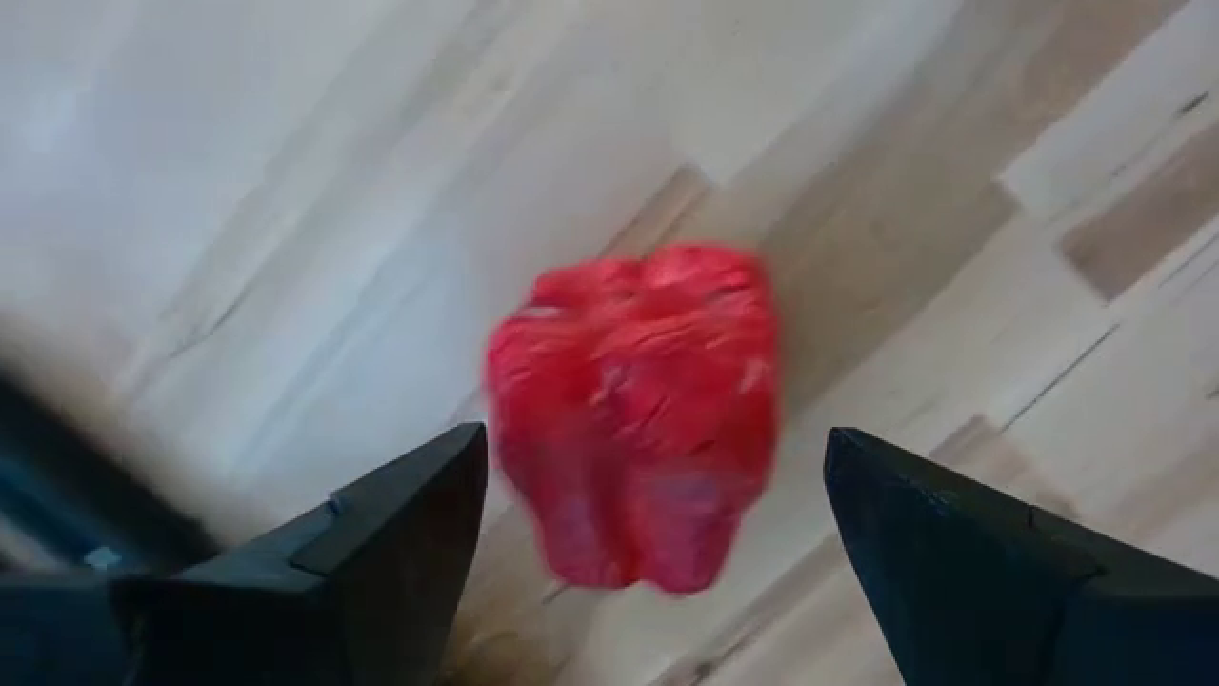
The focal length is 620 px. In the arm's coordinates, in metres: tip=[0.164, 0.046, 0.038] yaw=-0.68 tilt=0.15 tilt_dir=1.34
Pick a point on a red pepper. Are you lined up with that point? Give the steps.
Red pepper: at (639, 408)
Going straight down, the gripper lands at: (670, 456)
Gap right in the image ≈ -0.006 m
Gap up in the image ≈ 0.008 m
Image right, in the arm's axes = (cos(yaw), sin(yaw)) = (cos(-0.68), sin(-0.68)) = (0.778, -0.629)
Image up, in the arm's axes = (-sin(yaw), cos(yaw)) = (0.629, 0.778)
Move = gap right · image right + gap up · image up = -0.006 · (0.778, -0.629) + 0.008 · (0.629, 0.778) = (0.000, 0.010) m
Goal = tip + move = (0.164, 0.046) + (0.000, 0.010) = (0.164, 0.056) m
Distance to move = √(0.000² + 0.010²) = 0.010 m
Lined up (within 0.02 m)? 0.010 < 0.02, so yes
